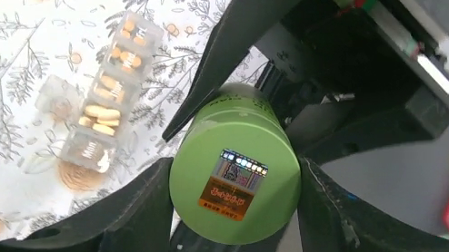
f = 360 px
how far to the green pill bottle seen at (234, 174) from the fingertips about 2.0 centimeters
